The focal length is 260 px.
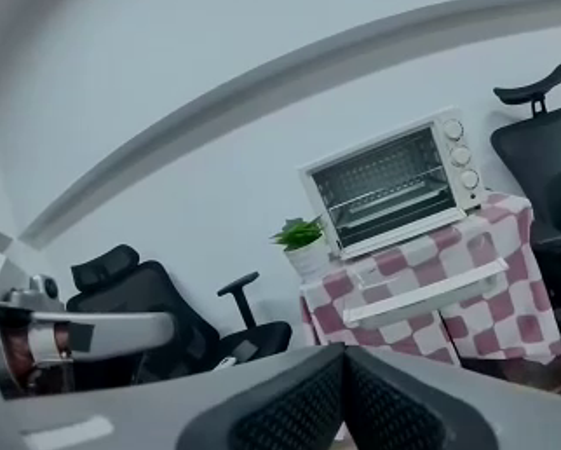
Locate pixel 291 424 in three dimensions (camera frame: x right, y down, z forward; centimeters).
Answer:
(0.1, 6.3, 7.3)

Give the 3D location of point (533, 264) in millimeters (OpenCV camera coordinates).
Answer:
(570, 96, 421)

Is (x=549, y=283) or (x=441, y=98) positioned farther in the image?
(x=441, y=98)

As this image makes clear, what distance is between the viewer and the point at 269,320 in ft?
4.432

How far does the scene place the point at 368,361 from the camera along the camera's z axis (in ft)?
0.284

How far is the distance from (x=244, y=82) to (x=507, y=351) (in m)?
1.346

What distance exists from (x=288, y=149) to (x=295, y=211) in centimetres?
28.4

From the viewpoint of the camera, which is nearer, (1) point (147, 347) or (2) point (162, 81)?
(1) point (147, 347)

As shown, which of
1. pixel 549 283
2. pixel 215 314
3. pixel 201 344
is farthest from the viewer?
pixel 215 314

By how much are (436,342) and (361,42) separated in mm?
1175

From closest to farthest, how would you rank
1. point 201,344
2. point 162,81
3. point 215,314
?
1. point 162,81
2. point 201,344
3. point 215,314

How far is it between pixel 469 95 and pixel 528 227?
0.771m

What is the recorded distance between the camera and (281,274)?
50.60 inches

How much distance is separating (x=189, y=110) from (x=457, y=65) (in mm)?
1212

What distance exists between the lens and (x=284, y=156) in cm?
116.2

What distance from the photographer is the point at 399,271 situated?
0.542m

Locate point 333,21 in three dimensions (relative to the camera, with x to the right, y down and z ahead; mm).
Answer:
(167, -787, 853)

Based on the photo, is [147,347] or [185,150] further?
[185,150]

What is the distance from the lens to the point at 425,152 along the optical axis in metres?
0.639

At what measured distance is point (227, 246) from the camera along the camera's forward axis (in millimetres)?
1332

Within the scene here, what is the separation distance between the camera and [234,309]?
1.391 metres

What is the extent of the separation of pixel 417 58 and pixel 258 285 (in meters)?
1.295

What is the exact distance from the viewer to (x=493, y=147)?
81.0cm
